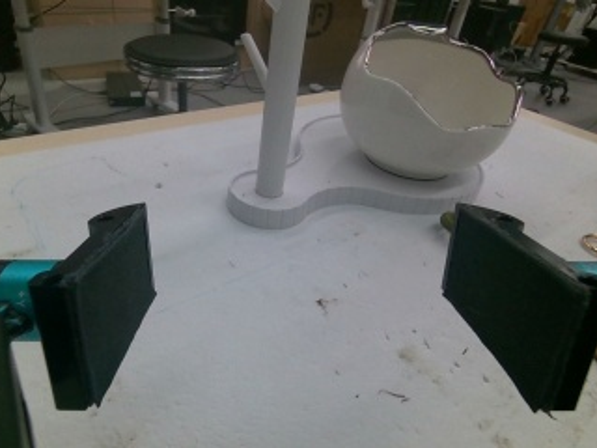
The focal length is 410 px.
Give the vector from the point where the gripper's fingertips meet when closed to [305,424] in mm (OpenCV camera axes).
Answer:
(3, 78, 58)

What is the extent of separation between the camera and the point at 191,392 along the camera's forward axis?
0.173m

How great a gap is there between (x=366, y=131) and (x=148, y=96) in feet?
6.512

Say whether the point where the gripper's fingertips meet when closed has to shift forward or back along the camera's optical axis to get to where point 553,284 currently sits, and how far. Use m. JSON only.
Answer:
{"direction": "back", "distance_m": 0.040}

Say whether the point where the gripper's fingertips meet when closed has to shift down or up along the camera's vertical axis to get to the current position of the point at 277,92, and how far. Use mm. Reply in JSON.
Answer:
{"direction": "up", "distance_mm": 89}

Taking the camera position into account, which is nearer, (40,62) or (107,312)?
(107,312)

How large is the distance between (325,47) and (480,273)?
269.2 cm

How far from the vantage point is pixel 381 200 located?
323 millimetres

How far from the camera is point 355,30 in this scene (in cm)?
245.8

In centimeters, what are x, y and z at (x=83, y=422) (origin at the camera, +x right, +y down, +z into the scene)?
(-8.6, 8.0, 15.4)

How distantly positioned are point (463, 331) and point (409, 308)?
0.100ft

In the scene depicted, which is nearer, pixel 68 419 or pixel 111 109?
pixel 68 419

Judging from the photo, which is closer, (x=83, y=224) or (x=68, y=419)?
(x=68, y=419)

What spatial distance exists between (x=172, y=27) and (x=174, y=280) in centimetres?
230.3

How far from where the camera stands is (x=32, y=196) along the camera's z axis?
0.268m

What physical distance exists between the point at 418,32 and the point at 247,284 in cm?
25.9

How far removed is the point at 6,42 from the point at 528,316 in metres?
2.813

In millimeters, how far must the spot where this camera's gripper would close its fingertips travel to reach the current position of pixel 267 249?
151

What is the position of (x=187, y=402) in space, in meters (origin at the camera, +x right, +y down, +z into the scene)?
(-0.048, 0.077, 0.170)

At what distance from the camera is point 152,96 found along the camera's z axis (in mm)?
2020

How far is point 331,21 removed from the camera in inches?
97.10

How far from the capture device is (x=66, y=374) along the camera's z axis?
2.67 inches

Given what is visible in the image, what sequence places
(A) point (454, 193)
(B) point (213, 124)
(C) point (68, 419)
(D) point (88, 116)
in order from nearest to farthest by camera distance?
1. (C) point (68, 419)
2. (A) point (454, 193)
3. (B) point (213, 124)
4. (D) point (88, 116)

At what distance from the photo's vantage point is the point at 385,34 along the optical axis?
0.335m

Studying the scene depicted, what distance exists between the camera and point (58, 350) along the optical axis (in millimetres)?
66

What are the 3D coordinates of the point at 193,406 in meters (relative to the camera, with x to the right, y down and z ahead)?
(-0.045, 0.078, 0.169)

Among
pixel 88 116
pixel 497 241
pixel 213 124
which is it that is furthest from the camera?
pixel 88 116
